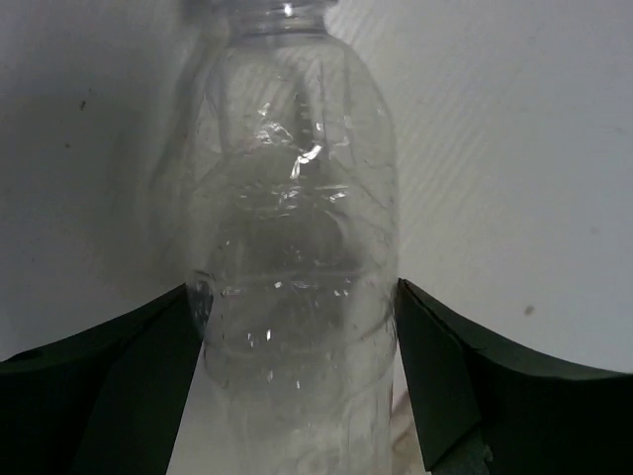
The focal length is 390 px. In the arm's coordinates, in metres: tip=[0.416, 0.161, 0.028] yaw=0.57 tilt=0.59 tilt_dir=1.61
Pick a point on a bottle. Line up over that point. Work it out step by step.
Bottle: at (291, 282)
Where the gripper would land: (300, 286)
Error right in the picture ≈ -0.003 m
Error up in the picture ≈ 0.002 m
Picture right, in the arm's axes = (cos(yaw), sin(yaw)) = (cos(0.57), sin(0.57)) = (0.842, 0.540)
Picture up, in the arm's axes = (-sin(yaw), cos(yaw)) = (-0.540, 0.842)
Move = error right × picture right + error up × picture up = -0.003 × (0.842, 0.540) + 0.002 × (-0.540, 0.842) = (-0.004, 0.000) m
New position = tip + move = (0.416, 0.161) + (-0.004, 0.000) = (0.412, 0.161) m
Distance to move = √((-0.004)² + 0.000²) = 0.004 m
Lined up before the move (within 0.02 m)? 0.004 < 0.02, so yes
